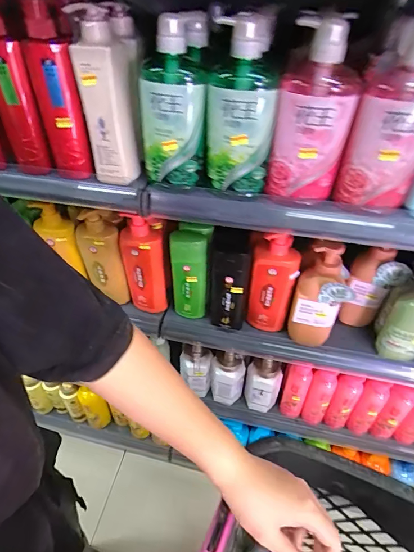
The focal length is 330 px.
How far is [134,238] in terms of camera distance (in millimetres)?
655

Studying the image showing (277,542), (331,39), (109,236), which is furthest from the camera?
(109,236)

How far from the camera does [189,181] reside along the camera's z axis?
0.513 metres

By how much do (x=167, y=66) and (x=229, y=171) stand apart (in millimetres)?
156

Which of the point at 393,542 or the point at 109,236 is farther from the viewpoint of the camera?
the point at 109,236

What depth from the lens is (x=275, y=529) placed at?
1.104ft

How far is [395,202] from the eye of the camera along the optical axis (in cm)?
46.9

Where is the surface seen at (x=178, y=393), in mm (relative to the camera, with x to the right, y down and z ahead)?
(-31, 127, 355)

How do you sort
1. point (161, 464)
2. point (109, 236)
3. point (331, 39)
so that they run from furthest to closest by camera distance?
point (161, 464) → point (109, 236) → point (331, 39)

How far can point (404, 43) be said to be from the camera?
15.86 inches

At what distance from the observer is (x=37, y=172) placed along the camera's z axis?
0.558 m

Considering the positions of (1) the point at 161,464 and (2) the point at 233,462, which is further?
(1) the point at 161,464

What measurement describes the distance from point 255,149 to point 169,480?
1213 millimetres

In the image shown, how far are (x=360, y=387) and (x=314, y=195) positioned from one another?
0.536 metres

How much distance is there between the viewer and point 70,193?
57.2 centimetres

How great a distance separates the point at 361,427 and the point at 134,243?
74.9 cm

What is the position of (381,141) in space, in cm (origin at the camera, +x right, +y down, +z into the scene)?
(22.5, -17.3, 42.3)

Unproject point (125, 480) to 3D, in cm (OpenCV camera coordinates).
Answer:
(-30.2, 75.7, 121.5)

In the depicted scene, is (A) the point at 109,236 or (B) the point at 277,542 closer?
(B) the point at 277,542

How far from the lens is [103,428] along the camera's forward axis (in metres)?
1.179

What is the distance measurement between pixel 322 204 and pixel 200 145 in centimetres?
20.2

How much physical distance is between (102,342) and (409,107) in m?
0.437

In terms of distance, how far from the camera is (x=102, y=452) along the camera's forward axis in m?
1.188
